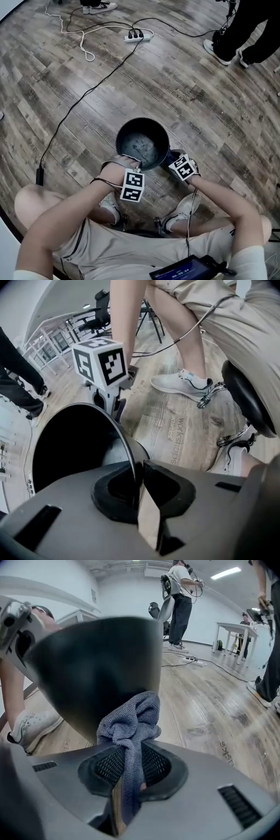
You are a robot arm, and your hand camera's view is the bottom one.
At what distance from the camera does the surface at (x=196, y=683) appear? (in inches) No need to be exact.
From the lens, the surface at (x=196, y=683) is about 17in away.
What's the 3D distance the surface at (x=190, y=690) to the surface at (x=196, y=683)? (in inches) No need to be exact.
Going straight from the surface at (x=190, y=690) to the surface at (x=196, y=683) covers 4in.
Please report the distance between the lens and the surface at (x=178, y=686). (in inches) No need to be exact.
The surface at (x=178, y=686) has a depth from the camera of 17in.
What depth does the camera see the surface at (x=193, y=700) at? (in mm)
The surface at (x=193, y=700) appears at a camera distance of 333mm.
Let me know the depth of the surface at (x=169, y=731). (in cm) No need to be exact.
Measured from the camera, the surface at (x=169, y=731) is 24cm away.
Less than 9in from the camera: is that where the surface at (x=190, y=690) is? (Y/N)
N
